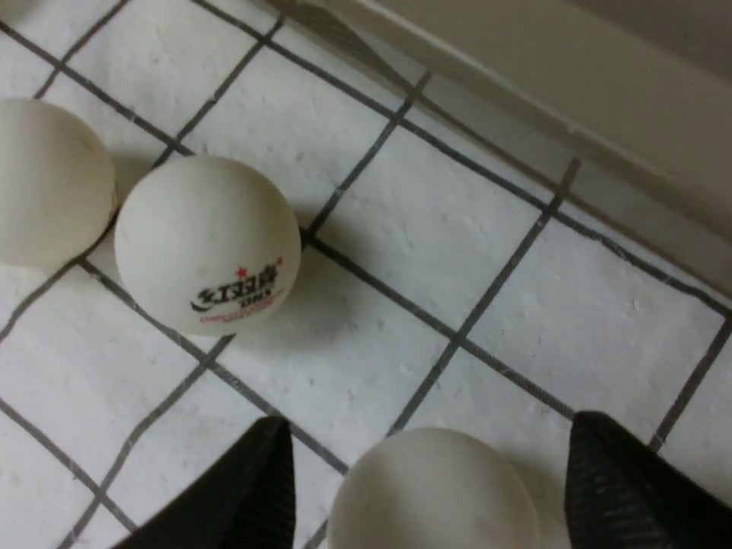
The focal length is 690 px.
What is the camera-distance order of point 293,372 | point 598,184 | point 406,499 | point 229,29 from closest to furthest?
1. point 406,499
2. point 598,184
3. point 293,372
4. point 229,29

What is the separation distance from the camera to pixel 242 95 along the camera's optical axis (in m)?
0.200

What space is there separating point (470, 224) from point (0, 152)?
0.362 ft

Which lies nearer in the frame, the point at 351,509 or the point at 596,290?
the point at 351,509

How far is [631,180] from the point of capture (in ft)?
0.249

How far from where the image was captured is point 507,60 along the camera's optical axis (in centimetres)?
8.0

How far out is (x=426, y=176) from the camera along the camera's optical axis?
0.181 meters

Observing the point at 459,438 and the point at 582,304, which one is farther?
the point at 582,304

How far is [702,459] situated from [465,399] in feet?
0.171

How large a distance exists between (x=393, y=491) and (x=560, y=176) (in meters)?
0.083

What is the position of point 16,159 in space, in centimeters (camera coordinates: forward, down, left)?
(16.3, -2.6, 7.9)

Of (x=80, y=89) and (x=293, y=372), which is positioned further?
(x=80, y=89)

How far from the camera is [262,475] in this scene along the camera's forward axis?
9.9cm

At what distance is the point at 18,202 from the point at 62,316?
0.038 m

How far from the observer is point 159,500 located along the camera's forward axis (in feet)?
0.550

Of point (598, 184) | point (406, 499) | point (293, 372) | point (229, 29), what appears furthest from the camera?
point (229, 29)

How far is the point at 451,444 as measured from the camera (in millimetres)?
128

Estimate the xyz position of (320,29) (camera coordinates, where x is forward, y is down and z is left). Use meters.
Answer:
(0.189, -0.066, 0.012)

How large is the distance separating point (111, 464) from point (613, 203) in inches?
5.29

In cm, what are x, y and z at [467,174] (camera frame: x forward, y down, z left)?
(17.9, -2.6, -2.6)

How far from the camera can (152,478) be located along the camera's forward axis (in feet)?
0.558

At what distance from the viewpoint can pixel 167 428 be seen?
0.571 feet

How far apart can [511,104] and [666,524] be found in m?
0.052
